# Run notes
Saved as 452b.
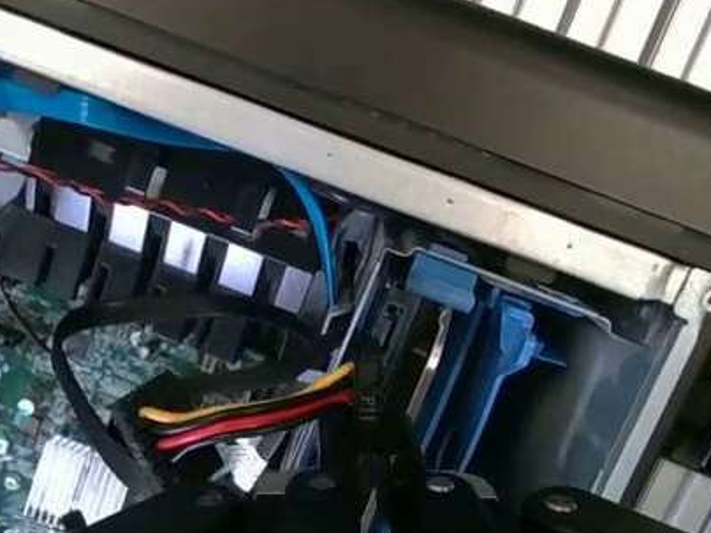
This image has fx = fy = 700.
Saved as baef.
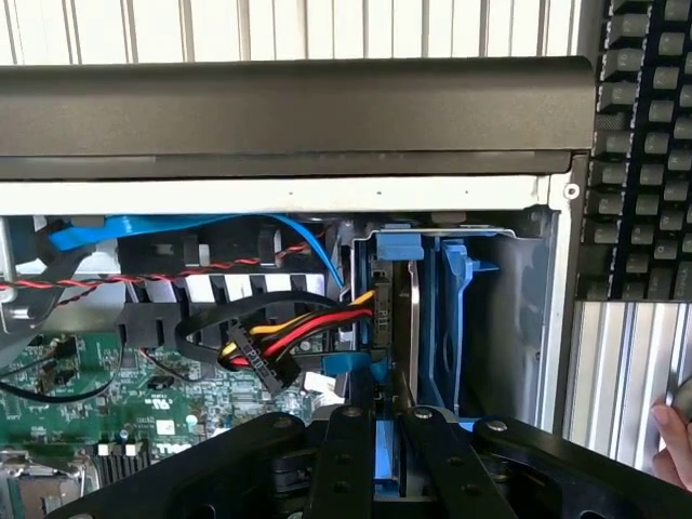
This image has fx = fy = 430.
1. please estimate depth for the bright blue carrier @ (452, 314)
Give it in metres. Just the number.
0.191
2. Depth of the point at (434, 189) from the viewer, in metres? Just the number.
0.137
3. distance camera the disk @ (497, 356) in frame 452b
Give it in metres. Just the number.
0.205
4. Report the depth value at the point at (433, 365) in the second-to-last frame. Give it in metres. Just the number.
0.185
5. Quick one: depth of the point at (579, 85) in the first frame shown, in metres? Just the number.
0.151
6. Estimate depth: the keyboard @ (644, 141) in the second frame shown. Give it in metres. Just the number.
0.265
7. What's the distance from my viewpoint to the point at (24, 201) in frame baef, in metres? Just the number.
0.140
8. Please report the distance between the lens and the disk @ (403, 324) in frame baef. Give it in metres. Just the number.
0.167
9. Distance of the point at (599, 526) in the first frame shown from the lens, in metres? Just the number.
0.101
